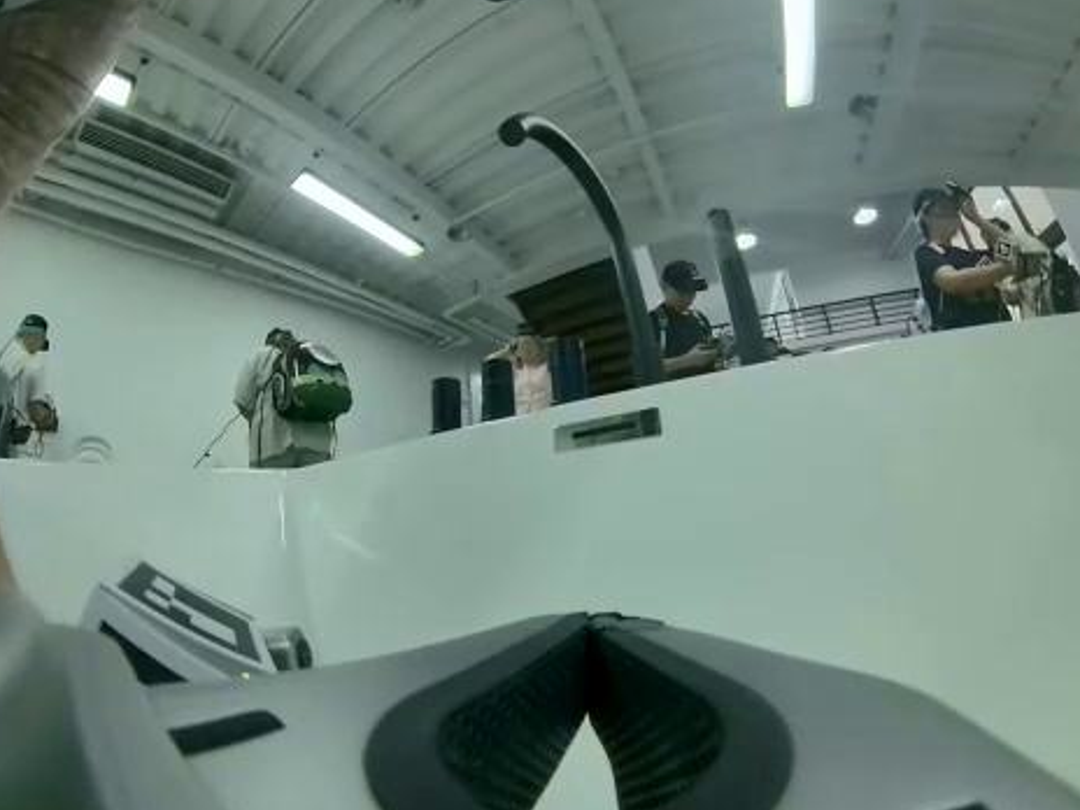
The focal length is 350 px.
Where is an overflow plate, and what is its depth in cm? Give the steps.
Pixel: (608, 427)
Edge pixels: (555, 439), (660, 420)
Span in the image = √((660 − 555)² + (439 − 420)²) = 107 px
True span ≈ 10.8 cm
Distance = focal length × true span / span in the image = 350 × 10.8 / 107 = 35.3 cm
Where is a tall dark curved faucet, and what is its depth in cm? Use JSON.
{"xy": [597, 203], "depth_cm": 37.7}
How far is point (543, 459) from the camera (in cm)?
36.2
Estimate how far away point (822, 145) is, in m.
2.01
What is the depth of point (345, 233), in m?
2.52
